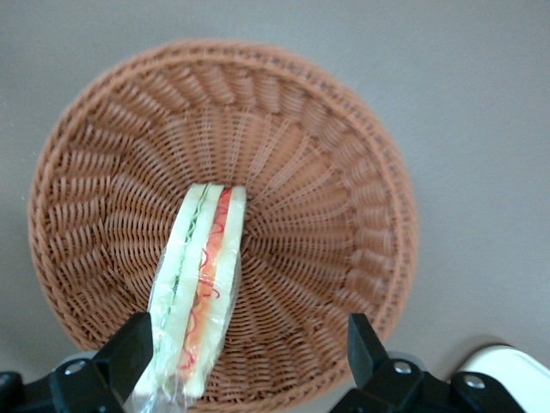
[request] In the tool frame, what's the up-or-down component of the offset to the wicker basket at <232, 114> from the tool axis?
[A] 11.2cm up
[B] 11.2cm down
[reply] [A] 11.2cm up
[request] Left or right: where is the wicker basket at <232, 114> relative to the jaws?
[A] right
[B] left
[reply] [B] left
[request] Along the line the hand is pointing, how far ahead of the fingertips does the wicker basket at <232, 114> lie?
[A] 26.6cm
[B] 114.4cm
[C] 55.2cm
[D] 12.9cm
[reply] [D] 12.9cm
